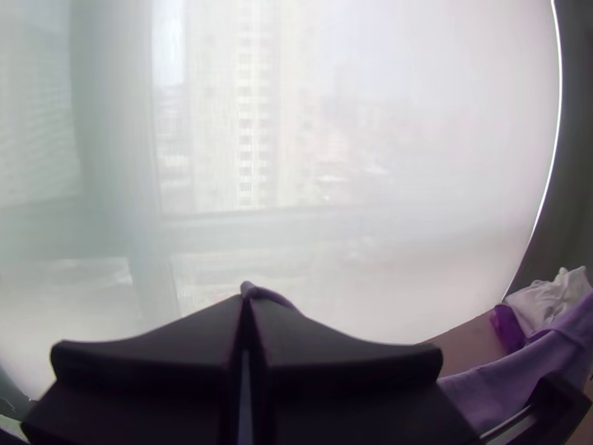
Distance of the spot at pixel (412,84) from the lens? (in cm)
44.3 cm
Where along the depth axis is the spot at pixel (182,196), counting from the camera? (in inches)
15.9 in
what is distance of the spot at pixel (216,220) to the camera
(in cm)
44.1 cm
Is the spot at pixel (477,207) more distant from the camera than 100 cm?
No
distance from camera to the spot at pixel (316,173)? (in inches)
18.2 in
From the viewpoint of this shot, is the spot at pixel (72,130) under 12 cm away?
No
